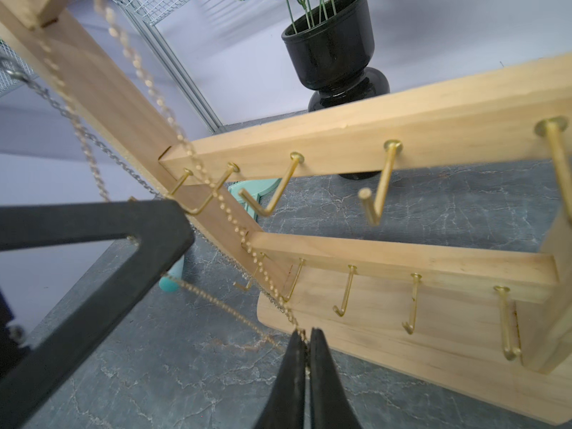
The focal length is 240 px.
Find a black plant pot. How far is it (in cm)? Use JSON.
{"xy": [332, 49], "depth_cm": 20.1}
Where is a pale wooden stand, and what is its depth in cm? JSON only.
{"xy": [461, 121], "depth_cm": 6.9}
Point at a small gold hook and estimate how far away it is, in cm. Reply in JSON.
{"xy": [415, 279], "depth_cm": 13.1}
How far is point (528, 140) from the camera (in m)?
0.066
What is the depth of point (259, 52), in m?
0.545
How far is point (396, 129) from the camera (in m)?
0.077
